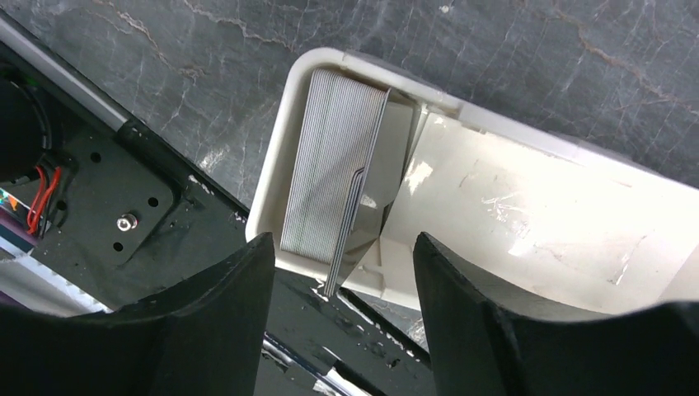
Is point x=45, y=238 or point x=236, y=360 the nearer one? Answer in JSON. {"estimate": "point x=236, y=360"}
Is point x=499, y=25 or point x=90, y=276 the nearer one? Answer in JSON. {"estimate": "point x=499, y=25"}
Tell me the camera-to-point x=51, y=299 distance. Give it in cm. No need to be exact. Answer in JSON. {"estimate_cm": 24}
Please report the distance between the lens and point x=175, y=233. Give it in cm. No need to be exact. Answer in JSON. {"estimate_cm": 23}
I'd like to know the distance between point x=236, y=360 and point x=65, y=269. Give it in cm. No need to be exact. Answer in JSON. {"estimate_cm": 21}
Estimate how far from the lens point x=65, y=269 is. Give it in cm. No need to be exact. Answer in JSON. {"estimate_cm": 23}
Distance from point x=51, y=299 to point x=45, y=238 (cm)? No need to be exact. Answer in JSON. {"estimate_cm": 5}
